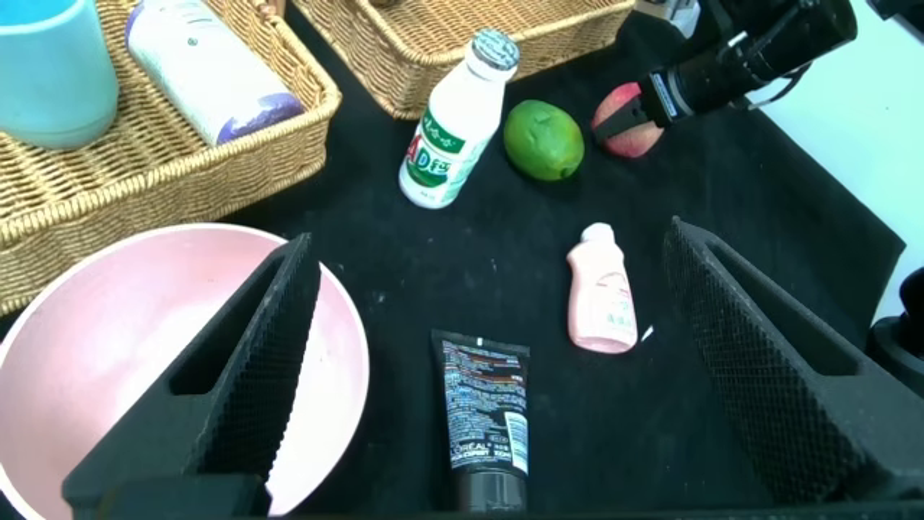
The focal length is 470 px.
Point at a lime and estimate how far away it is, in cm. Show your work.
Pixel: (543, 139)
Edge pixels: (526, 174), (559, 108)
Apparent size = sqrt((559 - 526)^2 + (174 - 108)^2) = 74 px
True size ≈ 6.4 cm
Distance = focal length * true size / apparent size = 470 * 6.4 / 74 = 40.6 cm
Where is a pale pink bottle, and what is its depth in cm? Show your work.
Pixel: (601, 311)
Edge pixels: (572, 288), (629, 287)
Apparent size = sqrt((629 - 572)^2 + (288 - 287)^2) = 57 px
True size ≈ 4.6 cm
Distance = focal length * true size / apparent size = 470 * 4.6 / 57 = 37.9 cm
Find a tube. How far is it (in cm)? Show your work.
Pixel: (482, 366)
Edge pixels: (448, 421), (527, 421)
Apparent size = 527 - 448 = 79 px
True size ≈ 5.1 cm
Distance = focal length * true size / apparent size = 470 * 5.1 / 79 = 30.3 cm
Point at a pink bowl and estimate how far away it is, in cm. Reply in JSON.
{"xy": [107, 325], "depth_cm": 23.1}
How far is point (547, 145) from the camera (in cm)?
40.3
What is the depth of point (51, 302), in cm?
20.1
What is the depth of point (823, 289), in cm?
51.9
